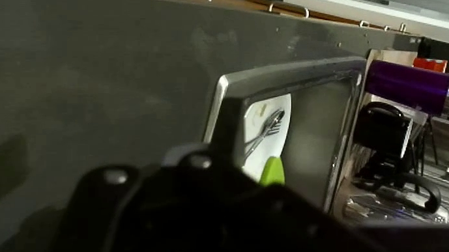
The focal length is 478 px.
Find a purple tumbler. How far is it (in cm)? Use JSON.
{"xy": [410, 85], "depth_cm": 89.1}
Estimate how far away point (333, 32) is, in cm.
62.3
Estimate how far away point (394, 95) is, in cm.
90.9
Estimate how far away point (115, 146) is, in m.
0.265
